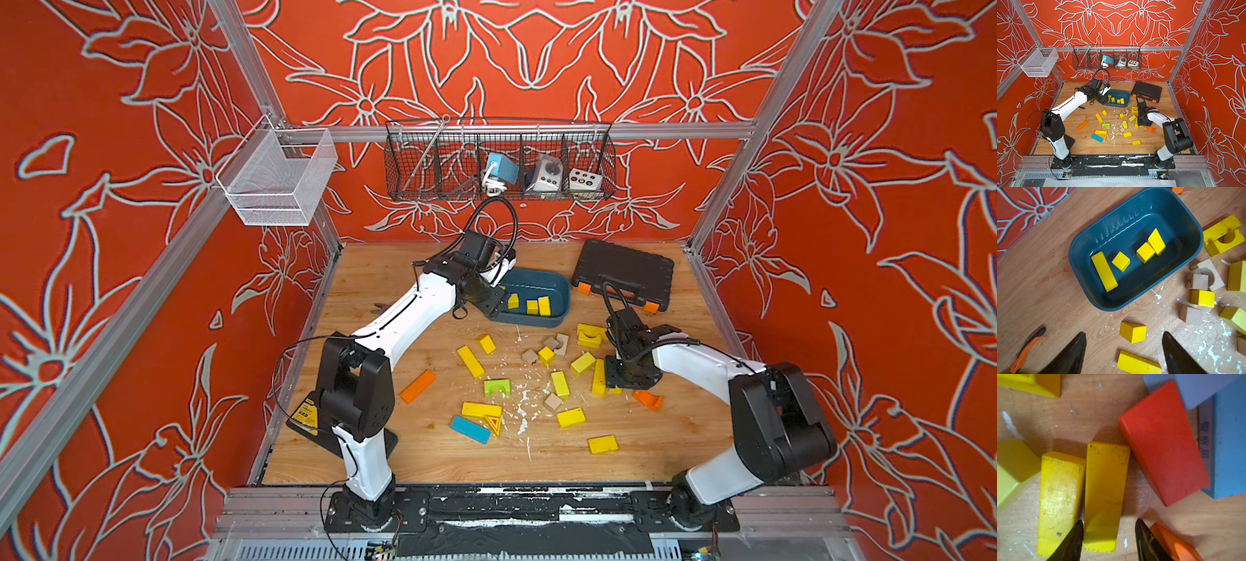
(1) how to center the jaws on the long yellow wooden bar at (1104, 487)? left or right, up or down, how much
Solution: left by 0.005 meters, then up by 0.038 meters
